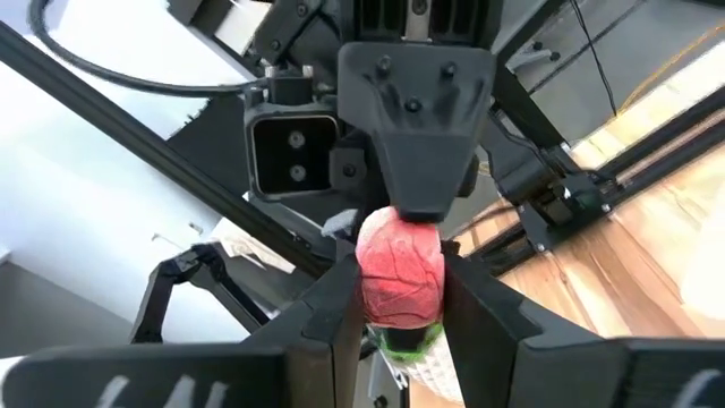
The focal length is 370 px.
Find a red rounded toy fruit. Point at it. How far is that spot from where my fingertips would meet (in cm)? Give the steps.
Where the fingertips would meet: at (405, 266), depth ≈ 10.9 cm
Red rounded toy fruit: at (399, 272), depth ≈ 9.9 cm
Ahead = object depth - fingertip depth = 9.9 - 10.9 = -1.0 cm
Right of the fingertips ≈ -0.3 cm
Down from the fingertips ≈ 0.0 cm
Distance = √(ahead² + right² + down²) = √((-1.0)² + (-0.3)² + 0.0²) = 1.0 cm
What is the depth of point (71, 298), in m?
3.328
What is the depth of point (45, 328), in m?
3.151
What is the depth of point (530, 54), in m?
2.811
